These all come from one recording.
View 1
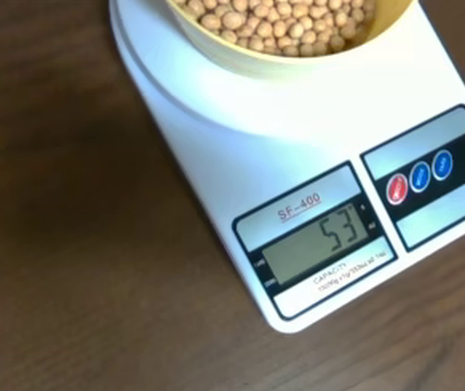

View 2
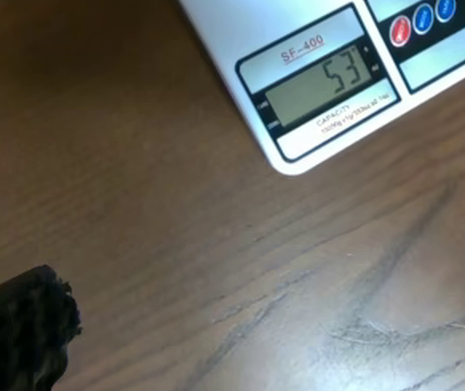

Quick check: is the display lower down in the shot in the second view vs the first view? No.
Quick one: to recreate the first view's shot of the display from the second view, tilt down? No.
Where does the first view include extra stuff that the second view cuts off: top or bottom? Top.
